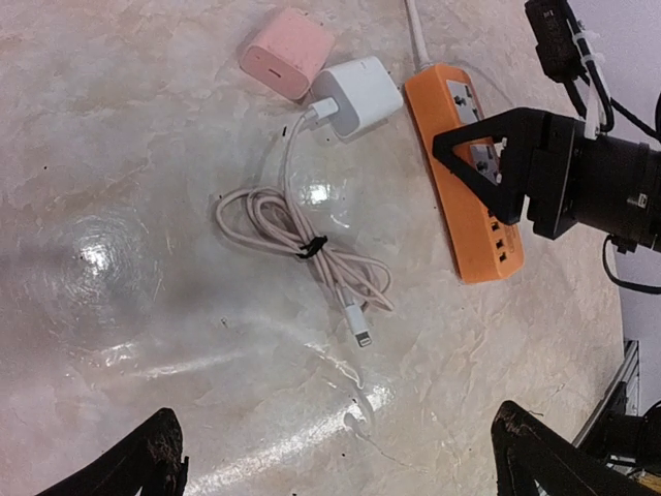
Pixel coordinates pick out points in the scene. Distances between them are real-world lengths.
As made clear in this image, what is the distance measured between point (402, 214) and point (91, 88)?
0.20 meters

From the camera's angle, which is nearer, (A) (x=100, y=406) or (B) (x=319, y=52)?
(A) (x=100, y=406)

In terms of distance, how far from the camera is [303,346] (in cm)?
19.3

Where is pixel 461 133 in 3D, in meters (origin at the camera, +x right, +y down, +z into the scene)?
(0.083, -0.074, 0.217)

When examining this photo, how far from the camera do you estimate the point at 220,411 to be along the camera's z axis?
0.546ft

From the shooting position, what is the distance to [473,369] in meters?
0.26

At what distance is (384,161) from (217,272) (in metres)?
0.13

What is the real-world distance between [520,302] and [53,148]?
0.36 m

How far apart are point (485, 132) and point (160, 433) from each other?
0.718 ft

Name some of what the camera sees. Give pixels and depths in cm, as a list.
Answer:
- orange power strip [485,238]: 23.1 cm
- white charger plug [356,98]: 19.7 cm
- pink charger [287,52]: 17.8 cm

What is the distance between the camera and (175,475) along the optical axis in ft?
0.28

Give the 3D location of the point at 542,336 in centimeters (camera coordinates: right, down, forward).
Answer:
(20.7, 8.6, 31.0)

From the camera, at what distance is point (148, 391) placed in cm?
15.1

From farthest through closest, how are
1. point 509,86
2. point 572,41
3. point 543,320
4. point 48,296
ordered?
point 509,86
point 543,320
point 572,41
point 48,296

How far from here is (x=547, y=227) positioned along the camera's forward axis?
0.17 m

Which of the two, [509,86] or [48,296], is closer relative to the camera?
[48,296]

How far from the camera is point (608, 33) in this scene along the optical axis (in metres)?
0.40

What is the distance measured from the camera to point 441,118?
0.768ft
